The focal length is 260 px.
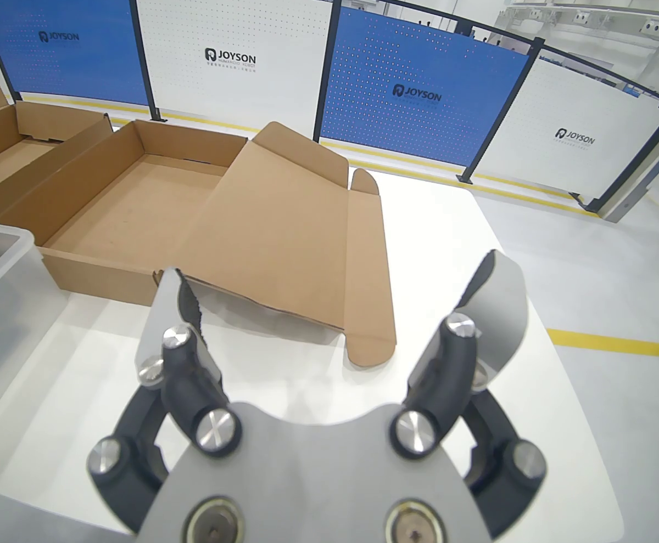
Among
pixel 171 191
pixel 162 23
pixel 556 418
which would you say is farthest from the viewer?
pixel 162 23

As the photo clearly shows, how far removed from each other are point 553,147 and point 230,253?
116.14 inches

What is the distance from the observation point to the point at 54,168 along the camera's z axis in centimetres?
35.1

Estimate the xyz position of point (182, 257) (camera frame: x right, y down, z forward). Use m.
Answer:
(-0.151, -0.014, 0.262)

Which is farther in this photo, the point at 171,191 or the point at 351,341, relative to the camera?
the point at 171,191

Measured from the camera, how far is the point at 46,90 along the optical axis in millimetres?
2028

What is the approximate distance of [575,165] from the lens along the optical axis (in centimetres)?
224.4

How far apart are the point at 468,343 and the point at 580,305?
2.10m

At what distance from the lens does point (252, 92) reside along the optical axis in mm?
2046

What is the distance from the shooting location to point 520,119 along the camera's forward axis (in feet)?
6.62

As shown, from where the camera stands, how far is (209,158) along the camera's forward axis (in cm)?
47.6

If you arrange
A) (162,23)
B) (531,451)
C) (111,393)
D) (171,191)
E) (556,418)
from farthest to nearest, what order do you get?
1. (162,23)
2. (171,191)
3. (556,418)
4. (111,393)
5. (531,451)

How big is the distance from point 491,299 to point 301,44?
2.40 meters

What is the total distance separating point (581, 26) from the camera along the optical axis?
1797 millimetres

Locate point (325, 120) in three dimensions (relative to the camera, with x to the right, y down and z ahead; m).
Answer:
(-0.029, -1.307, 2.185)

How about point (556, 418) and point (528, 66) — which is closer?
point (556, 418)

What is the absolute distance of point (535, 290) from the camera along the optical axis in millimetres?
1583

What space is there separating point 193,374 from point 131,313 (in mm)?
276

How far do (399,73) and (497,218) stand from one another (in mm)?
1349

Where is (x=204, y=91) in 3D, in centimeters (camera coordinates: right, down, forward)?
(-106.2, -153.0, 205.3)

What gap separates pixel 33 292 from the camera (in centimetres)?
22.0

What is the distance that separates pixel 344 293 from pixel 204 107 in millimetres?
2594
